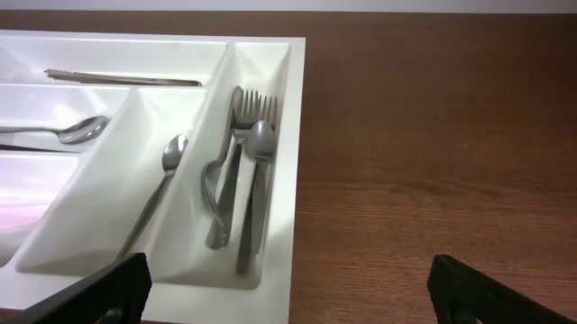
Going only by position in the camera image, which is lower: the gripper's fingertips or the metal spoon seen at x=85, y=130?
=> The gripper's fingertips
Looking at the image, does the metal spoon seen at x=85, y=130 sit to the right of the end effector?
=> No
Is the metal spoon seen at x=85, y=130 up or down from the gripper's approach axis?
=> down
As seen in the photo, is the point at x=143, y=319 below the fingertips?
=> Yes
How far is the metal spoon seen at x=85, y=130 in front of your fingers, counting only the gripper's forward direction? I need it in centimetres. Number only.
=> 23.5
